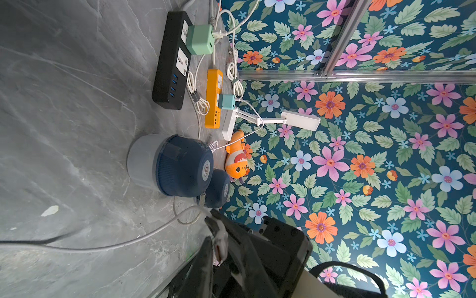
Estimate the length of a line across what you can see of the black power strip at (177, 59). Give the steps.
True size ≈ 5.5 cm
Edges: (159, 56), (189, 62)
Size in the image = √((189 - 159)² + (62 - 56)²) = 31 px
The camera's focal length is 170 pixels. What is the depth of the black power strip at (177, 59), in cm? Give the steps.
Distance = focal length · true size / size in the image = 170 · 5.5 / 31 = 30.2 cm
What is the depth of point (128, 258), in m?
0.275
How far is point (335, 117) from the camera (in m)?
0.757
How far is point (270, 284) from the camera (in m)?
0.062
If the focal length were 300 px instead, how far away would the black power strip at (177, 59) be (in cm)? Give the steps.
Distance = focal length · true size / size in the image = 300 · 5.5 / 31 = 53.2 cm
